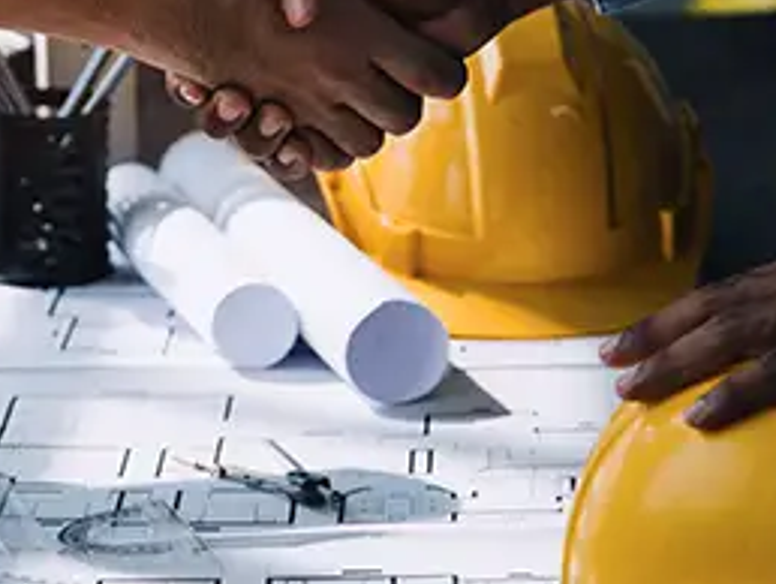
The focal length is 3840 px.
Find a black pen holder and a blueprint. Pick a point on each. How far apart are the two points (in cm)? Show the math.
Black pen holder: pixel (40, 194), depth ≈ 250.8 cm
Blueprint: pixel (239, 552), depth ≈ 210.4 cm
Offset in the image plane ≈ 24.2 cm
Depth offset = 250.8 − 210.4 = 40.4 cm
Distance = √(offset in the image plane² + depth offset²) = √(24.2² + 40.4²) = 47.1 cm
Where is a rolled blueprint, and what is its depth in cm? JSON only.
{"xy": [317, 275], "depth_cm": 237.1}
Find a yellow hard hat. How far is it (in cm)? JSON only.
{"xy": [539, 188], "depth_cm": 248.1}
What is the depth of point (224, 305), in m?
2.39
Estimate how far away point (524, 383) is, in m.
2.35
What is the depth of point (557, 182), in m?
2.48
